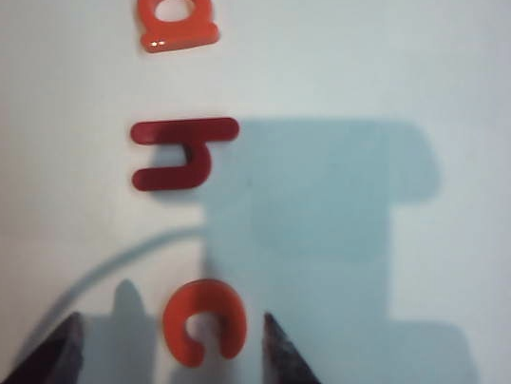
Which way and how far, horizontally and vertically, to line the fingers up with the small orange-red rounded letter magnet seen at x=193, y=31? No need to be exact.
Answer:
0 cm to the right; 5 cm up
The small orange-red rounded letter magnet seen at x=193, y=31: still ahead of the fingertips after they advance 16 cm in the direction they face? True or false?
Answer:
false
